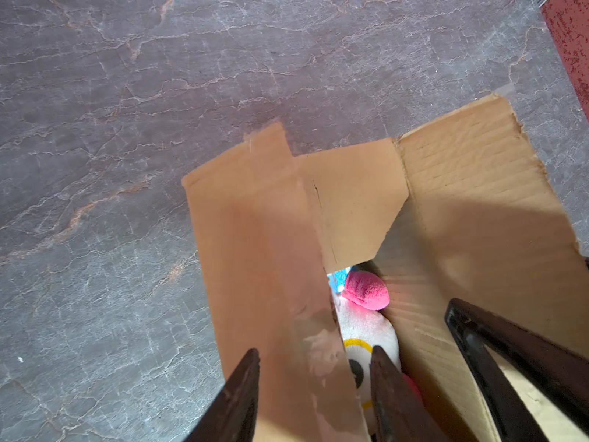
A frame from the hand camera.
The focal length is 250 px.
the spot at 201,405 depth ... 25.9 cm
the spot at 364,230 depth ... 14.2 cm
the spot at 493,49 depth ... 41.3 cm
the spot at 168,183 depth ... 29.9 cm
